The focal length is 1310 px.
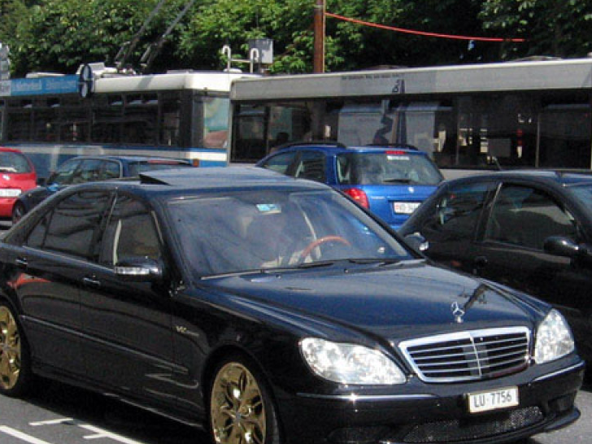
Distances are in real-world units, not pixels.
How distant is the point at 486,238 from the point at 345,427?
4326 millimetres

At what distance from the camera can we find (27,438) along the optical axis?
297 inches

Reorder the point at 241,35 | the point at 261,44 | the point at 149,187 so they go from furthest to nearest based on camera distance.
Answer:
1. the point at 241,35
2. the point at 261,44
3. the point at 149,187

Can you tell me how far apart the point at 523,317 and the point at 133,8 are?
40082 mm

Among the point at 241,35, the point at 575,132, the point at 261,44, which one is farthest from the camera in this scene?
the point at 241,35

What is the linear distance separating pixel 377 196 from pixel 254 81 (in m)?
8.45

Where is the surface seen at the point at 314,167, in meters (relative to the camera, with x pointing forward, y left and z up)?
(17.68, -0.24, 0.72)

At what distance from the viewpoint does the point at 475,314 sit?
21.5 feet

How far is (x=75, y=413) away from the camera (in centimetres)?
826

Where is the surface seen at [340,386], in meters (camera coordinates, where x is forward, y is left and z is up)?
(6.01, -0.20, -0.76)

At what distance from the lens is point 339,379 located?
19.8ft

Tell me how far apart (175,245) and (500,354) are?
1.91 meters

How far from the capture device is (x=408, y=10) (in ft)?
105

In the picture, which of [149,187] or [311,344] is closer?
[311,344]

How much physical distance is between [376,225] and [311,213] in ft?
1.62

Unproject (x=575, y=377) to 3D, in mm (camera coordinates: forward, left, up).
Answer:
(6774, -1439, -802)

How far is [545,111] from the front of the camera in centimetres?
1880

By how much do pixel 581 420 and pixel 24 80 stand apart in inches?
1056

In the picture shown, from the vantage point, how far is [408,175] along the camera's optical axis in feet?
58.4

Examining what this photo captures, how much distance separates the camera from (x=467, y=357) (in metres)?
6.28

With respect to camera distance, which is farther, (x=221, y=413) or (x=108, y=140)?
(x=108, y=140)

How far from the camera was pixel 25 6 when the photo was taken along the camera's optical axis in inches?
2958
